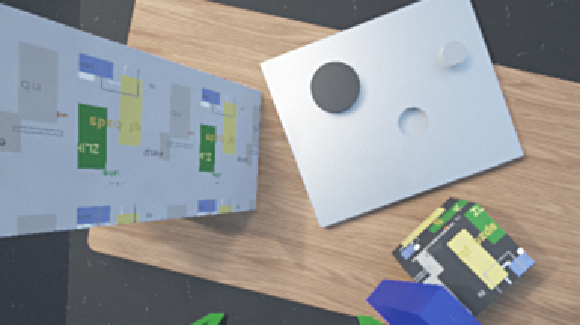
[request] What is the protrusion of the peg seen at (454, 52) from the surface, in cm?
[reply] About 1.4 cm.
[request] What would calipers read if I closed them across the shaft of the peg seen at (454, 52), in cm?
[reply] About 2.2 cm.
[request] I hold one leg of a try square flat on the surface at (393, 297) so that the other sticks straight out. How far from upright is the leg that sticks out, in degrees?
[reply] About 90°.
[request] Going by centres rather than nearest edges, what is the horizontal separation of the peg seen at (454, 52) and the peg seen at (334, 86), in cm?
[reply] About 11.5 cm.
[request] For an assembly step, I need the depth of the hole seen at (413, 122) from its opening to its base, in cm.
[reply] About 1.2 cm.
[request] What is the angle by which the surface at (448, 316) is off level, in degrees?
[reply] About 21°.
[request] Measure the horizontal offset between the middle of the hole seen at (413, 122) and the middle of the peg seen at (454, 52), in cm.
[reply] About 7.1 cm.
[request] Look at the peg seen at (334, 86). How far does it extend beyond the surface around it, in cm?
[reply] About 1.0 cm.
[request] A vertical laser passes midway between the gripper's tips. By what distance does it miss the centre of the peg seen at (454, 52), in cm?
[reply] About 20.8 cm.
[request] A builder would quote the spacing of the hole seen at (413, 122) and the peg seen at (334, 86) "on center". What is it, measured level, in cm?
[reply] About 8.4 cm.
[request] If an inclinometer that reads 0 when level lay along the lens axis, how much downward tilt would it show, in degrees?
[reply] About 84°.
